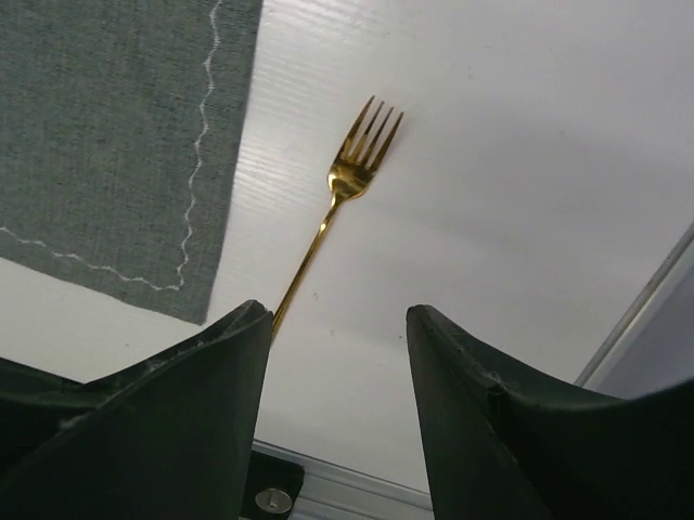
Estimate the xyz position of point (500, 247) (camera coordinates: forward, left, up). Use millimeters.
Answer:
(249, -91, 6)

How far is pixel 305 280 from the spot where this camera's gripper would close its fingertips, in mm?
121

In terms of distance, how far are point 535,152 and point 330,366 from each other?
0.186m

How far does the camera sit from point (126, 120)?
0.235 meters

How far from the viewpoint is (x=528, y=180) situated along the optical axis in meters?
0.232

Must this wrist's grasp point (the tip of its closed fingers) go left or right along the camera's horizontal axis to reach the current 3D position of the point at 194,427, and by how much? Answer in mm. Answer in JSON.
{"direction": "left", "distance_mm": 25}

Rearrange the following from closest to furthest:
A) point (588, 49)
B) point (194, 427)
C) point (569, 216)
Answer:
point (194, 427), point (588, 49), point (569, 216)

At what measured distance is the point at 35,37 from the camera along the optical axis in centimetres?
22.0

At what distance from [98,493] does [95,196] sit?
0.245 m

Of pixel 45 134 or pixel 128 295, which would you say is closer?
pixel 45 134

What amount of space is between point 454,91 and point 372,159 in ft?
0.178

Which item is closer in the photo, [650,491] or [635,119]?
[650,491]

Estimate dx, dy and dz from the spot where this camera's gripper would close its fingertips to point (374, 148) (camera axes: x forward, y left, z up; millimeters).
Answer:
(82, -19, 77)

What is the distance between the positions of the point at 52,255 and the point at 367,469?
0.896 feet

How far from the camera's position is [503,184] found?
0.234 metres

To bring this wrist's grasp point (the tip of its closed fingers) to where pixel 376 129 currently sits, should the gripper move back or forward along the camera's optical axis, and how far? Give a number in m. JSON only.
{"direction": "forward", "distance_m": 0.078}

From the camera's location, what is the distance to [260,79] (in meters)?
0.221

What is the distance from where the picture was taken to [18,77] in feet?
0.756

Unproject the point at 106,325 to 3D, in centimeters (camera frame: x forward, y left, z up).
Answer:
(29.3, 16.5, -4.8)

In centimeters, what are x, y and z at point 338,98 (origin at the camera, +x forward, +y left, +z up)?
(22.2, 0.3, 8.3)

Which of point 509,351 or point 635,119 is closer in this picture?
point 635,119

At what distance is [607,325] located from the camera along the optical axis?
26.5 cm

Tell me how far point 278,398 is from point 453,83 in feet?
0.775

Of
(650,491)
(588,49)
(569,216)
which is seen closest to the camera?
(650,491)

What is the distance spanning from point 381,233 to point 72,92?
18.9cm

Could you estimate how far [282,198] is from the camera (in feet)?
0.810

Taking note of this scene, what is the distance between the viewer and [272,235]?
0.843ft
